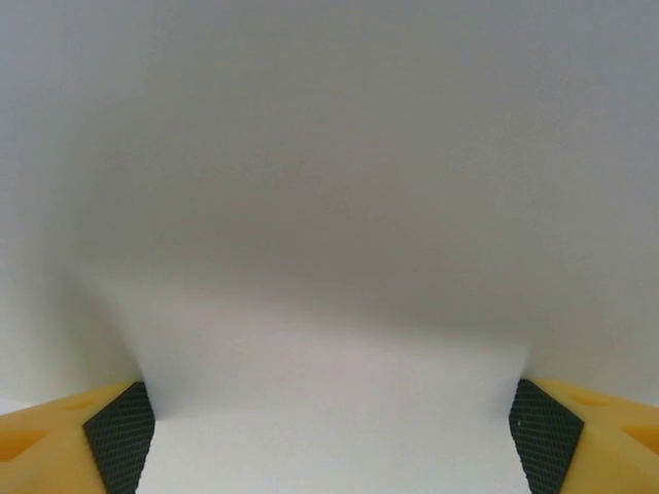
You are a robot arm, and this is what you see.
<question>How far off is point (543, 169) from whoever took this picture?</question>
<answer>That's 6.7 centimetres.</answer>
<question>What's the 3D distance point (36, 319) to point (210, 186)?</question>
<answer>Around 4.8 centimetres, point to point.</answer>
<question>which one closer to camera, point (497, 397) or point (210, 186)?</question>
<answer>Closer: point (210, 186)</answer>
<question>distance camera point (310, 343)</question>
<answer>Estimated at 8.3 centimetres.</answer>
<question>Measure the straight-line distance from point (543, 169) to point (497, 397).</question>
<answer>It comes to 5.2 centimetres.</answer>
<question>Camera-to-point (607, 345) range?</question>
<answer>8.3 centimetres.</answer>
